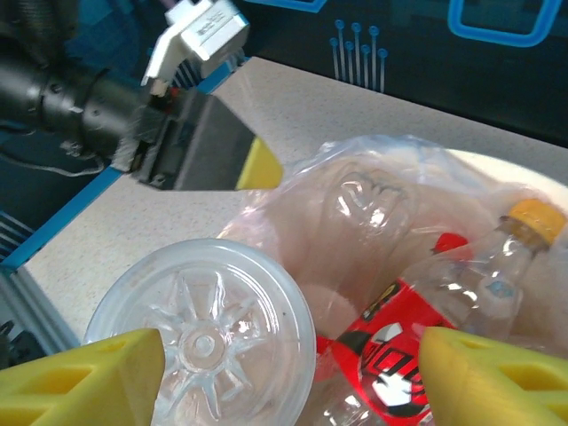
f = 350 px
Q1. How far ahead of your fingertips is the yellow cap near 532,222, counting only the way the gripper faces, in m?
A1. approx. 0.119 meters

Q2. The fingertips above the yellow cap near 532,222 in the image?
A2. no

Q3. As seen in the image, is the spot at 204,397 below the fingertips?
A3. yes

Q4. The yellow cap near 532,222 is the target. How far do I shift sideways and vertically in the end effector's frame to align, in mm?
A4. right: 149 millimeters, down: 24 millimeters

